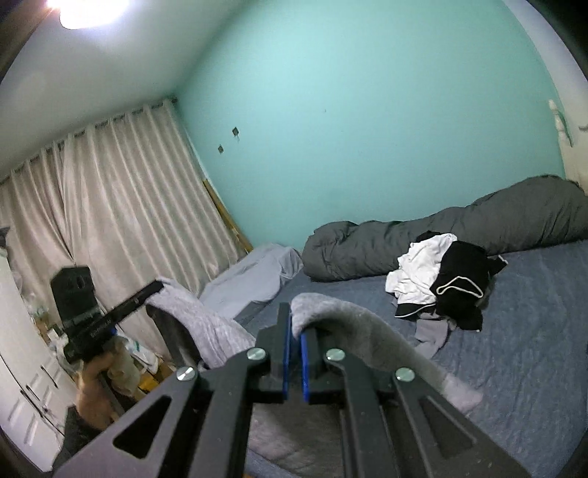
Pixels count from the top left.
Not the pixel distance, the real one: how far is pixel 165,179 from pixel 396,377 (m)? ~2.27 m
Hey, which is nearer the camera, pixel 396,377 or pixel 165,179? pixel 396,377
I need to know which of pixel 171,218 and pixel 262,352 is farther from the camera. pixel 171,218
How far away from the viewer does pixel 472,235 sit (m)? ~0.79 m
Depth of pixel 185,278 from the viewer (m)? ~1.81 m
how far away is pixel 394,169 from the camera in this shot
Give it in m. ~1.21 m
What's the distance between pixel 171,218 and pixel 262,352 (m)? ~2.06 m
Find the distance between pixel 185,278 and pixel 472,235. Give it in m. ~2.06 m
